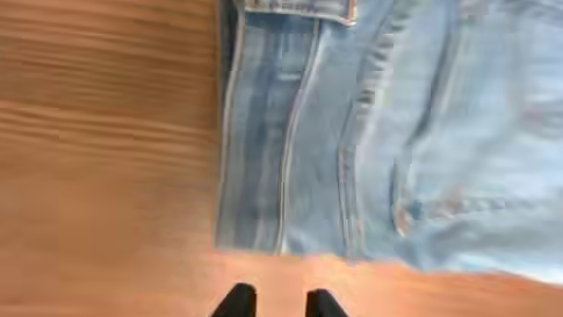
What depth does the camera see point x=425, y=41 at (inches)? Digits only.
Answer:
8.3
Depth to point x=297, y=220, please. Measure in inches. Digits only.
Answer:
8.4
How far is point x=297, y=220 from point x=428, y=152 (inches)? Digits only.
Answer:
3.4
